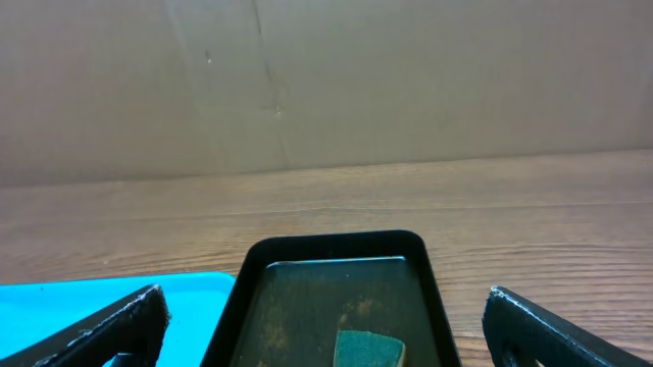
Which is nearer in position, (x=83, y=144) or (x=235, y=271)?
(x=235, y=271)

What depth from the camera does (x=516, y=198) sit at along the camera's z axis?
471 millimetres

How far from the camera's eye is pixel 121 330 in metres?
0.074

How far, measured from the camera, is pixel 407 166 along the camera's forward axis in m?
0.614

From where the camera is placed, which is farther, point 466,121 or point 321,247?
point 466,121

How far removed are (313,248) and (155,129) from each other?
0.460 meters

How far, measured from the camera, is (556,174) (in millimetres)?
517

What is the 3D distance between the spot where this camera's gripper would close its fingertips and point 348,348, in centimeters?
18.4

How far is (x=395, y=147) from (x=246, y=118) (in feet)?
0.922

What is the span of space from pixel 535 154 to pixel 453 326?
0.429m

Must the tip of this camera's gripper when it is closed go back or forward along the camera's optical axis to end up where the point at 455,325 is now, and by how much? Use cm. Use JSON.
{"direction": "forward", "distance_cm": 19.8}

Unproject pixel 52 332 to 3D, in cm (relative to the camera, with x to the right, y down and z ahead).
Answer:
(-28.3, 15.7, 34.2)

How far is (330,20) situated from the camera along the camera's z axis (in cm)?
52.2

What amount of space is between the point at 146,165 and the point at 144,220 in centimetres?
19.7

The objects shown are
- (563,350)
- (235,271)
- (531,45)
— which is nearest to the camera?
(563,350)

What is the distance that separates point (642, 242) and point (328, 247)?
34.5 centimetres

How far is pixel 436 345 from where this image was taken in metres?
0.272

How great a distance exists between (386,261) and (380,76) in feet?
1.064

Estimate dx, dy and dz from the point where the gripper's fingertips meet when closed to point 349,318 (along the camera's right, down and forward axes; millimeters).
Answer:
(24, 93, 214)

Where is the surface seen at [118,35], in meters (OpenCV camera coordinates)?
(-0.357, -0.257, 0.572)

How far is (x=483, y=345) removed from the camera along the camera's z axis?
0.274 metres

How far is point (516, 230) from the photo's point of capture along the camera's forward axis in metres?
0.404

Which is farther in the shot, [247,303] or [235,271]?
[235,271]

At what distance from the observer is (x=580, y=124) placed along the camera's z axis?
0.551 m

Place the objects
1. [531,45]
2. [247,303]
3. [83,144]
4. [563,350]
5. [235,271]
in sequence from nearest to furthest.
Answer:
[563,350], [247,303], [235,271], [531,45], [83,144]

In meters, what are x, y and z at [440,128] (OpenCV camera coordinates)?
(0.206, -0.094, 0.583)

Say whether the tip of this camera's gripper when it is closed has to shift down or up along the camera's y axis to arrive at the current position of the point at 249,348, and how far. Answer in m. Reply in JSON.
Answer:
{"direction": "down", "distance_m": 0.112}
